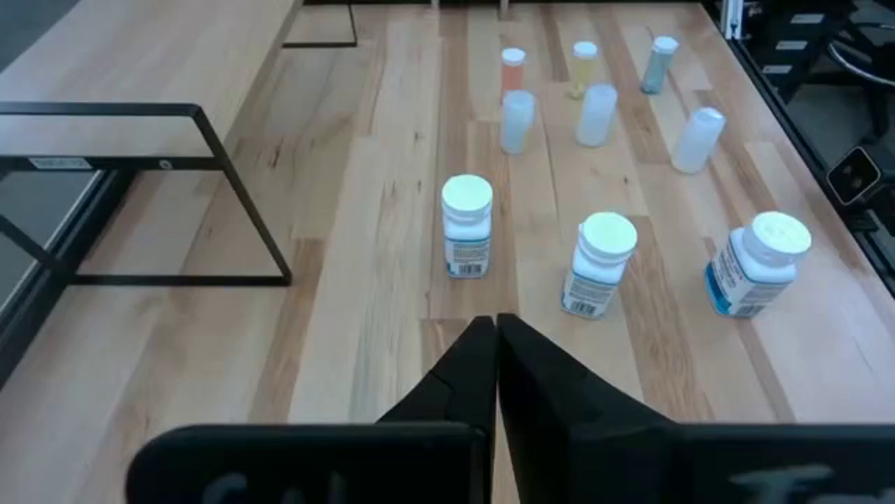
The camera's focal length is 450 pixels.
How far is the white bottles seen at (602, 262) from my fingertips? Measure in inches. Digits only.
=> 9.2
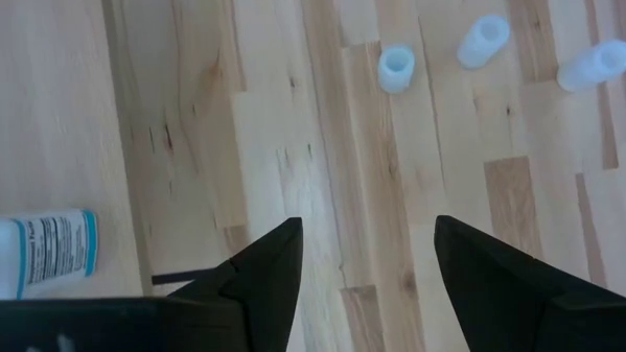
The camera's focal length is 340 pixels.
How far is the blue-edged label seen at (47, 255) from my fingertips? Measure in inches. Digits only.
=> 8.2
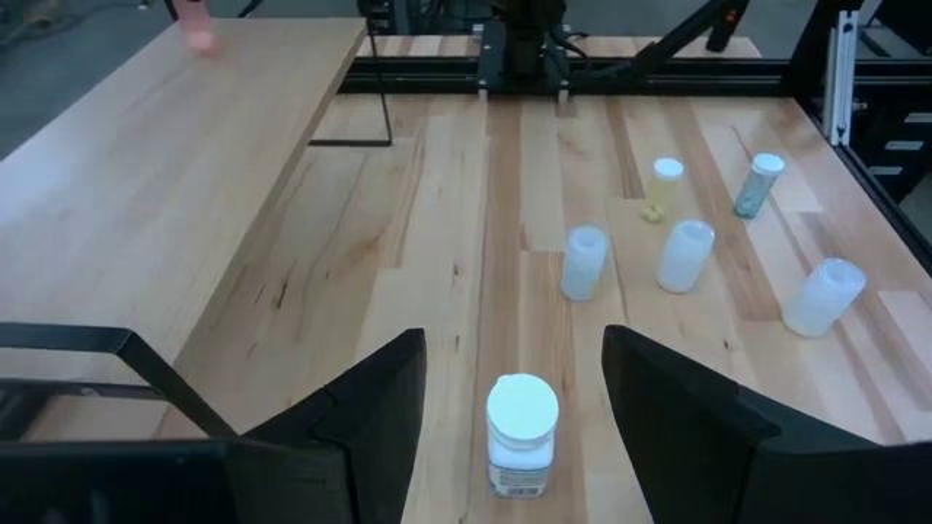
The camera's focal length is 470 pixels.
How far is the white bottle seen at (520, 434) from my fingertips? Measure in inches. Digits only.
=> 6.1
